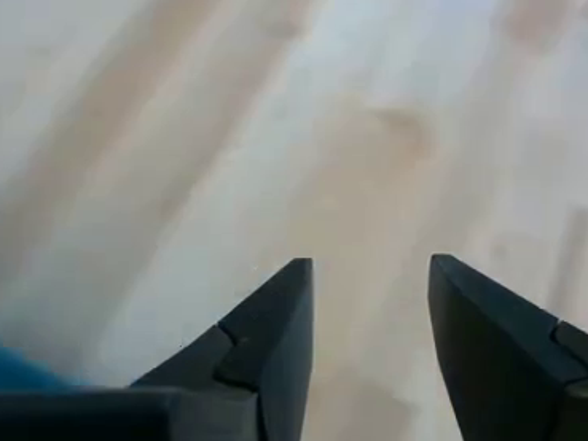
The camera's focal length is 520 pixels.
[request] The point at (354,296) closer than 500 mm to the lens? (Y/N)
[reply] Y
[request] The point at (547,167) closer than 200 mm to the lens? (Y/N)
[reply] N
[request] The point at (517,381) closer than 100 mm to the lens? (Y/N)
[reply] Y
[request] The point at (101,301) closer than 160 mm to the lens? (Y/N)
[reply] N
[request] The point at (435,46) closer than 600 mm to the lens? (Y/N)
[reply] Y
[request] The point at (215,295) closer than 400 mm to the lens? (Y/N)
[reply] Y
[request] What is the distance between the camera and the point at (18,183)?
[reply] Its depth is about 230 mm.
